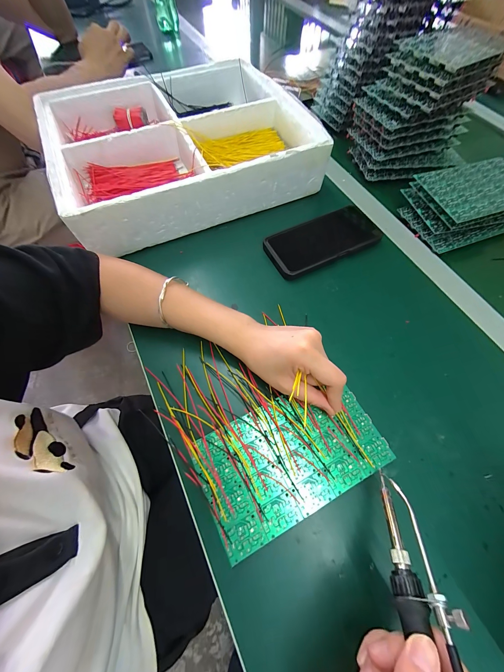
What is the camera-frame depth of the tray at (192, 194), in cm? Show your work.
Edge pixels: (50, 190), (331, 138)
Physical span across the view ≈ 47.4 cm
Apparent span = √((331 - 50)² + (190 - 138)²) = 286 px
Focal length ≈ 250 px
Depth = focal length × physical span / apparent span = 250 × 47.4 / 286 = 41.4 cm
